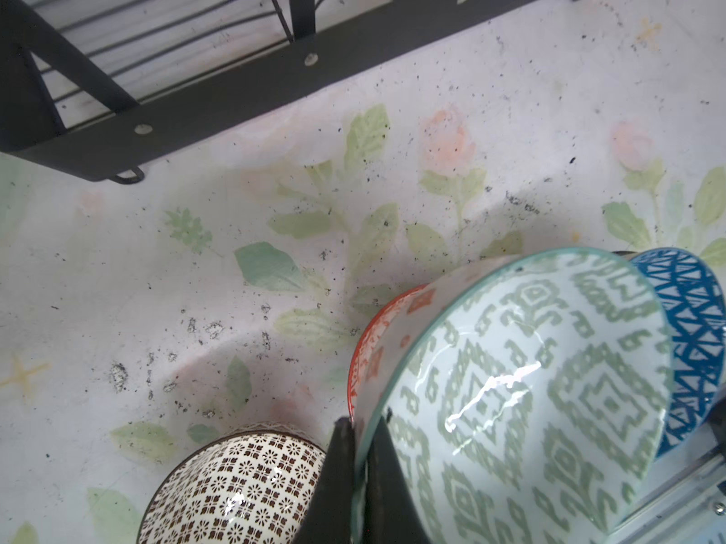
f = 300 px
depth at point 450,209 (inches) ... 9
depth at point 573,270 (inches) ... 5
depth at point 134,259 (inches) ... 8
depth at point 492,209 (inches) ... 9
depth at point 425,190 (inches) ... 9
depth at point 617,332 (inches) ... 5
